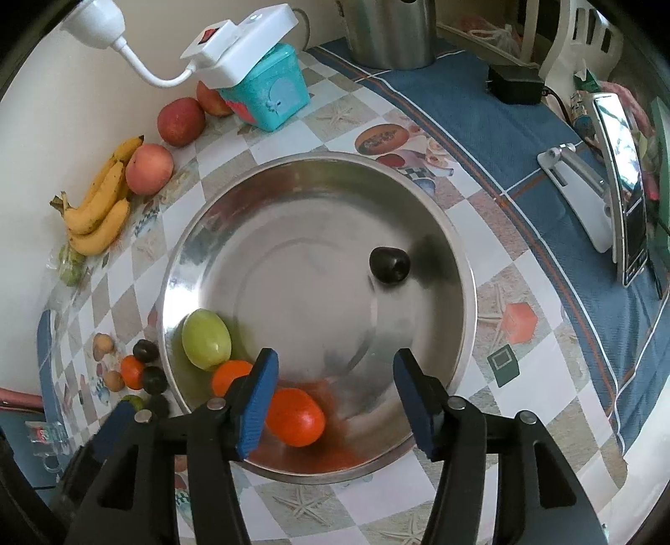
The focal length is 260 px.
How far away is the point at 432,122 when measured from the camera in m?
0.198

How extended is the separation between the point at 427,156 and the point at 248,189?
0.503 ft

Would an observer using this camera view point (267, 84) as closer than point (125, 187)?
Yes

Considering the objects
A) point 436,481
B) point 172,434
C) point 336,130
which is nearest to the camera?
point 172,434

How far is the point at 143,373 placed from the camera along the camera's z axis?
0.598 ft

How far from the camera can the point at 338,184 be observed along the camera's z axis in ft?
0.607

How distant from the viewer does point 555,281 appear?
0.467ft

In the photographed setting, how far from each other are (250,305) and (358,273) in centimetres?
8.8

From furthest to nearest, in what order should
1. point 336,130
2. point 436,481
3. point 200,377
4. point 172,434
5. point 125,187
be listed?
1. point 125,187
2. point 336,130
3. point 200,377
4. point 436,481
5. point 172,434

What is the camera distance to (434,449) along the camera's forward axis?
0.201 feet

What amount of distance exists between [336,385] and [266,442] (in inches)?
2.60

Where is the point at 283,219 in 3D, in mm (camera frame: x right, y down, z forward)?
(-42, -56, 204)

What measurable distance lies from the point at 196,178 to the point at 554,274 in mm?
367

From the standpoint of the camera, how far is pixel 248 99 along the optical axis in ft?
0.624

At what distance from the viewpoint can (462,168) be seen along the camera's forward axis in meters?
0.180

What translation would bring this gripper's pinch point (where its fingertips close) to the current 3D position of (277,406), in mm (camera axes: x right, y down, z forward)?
(-35, 33, 9)

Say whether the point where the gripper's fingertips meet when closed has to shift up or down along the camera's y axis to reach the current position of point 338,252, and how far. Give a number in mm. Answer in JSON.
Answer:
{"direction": "up", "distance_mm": 63}

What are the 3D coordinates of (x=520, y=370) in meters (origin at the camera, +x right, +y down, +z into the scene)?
(0.129, 0.057, 0.136)

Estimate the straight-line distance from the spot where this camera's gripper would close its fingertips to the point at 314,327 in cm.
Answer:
5.3

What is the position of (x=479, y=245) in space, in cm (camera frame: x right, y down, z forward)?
(10.6, -3.1, 16.3)

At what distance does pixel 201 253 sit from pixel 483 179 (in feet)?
0.812

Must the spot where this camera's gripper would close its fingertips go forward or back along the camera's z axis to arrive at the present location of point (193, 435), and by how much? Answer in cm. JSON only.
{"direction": "back", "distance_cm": 7.2}

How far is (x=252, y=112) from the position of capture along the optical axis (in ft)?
0.691

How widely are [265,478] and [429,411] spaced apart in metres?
0.166

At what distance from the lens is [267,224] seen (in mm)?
206

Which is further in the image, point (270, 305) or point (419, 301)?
point (270, 305)

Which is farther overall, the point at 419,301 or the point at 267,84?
the point at 267,84
